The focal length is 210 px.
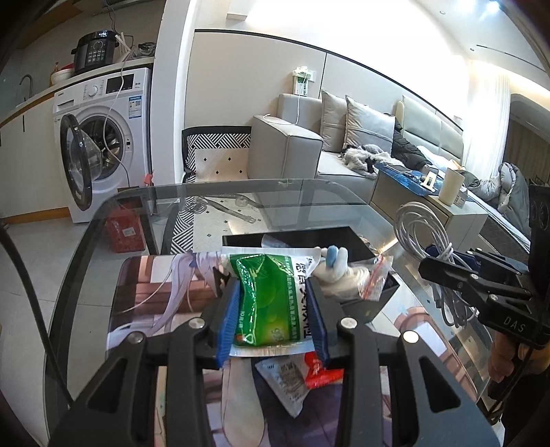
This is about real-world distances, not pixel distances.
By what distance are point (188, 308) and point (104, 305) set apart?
0.399 ft

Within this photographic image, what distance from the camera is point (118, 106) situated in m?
0.673

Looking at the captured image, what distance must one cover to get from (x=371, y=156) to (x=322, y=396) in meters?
1.342

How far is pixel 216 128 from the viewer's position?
1.403 metres

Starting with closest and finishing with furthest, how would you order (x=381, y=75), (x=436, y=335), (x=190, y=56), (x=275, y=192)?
1. (x=436, y=335)
2. (x=275, y=192)
3. (x=190, y=56)
4. (x=381, y=75)

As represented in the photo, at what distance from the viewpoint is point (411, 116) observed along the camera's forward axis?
160.0cm

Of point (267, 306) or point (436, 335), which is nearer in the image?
point (267, 306)

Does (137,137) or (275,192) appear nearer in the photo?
(275,192)

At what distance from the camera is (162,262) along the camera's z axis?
0.919ft

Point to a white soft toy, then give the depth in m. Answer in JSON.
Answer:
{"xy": [339, 265], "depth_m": 0.222}

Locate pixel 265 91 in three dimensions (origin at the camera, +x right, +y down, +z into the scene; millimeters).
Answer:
(-61, -1030, 1343)

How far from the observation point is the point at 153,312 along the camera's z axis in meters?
0.211

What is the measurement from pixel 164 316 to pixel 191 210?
0.823 ft

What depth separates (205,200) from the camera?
47.2cm

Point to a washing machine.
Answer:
(100, 138)

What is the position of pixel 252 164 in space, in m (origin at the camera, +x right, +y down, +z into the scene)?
(-0.155, -0.470, 1.495)

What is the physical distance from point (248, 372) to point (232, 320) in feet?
0.439

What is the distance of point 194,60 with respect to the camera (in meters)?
1.052

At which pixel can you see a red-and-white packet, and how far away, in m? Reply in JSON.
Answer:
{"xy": [299, 375], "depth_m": 0.170}

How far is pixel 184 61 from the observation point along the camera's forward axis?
86.7 centimetres

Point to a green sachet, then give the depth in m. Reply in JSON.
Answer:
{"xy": [266, 299], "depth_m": 0.115}
